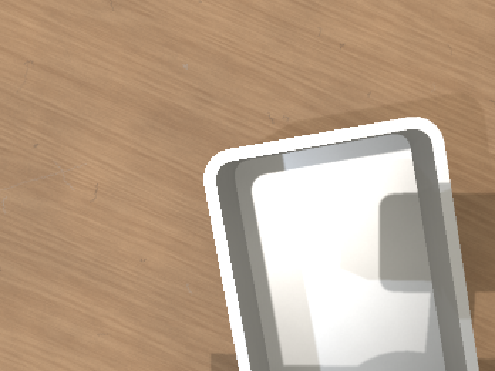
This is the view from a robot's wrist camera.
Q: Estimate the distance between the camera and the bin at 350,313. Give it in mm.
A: ~268mm
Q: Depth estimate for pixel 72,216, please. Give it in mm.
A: ~279mm
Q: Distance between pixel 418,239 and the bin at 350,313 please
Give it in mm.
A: ~37mm
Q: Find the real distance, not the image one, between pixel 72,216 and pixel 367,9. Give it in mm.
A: ~131mm
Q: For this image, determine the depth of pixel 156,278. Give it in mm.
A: ~277mm
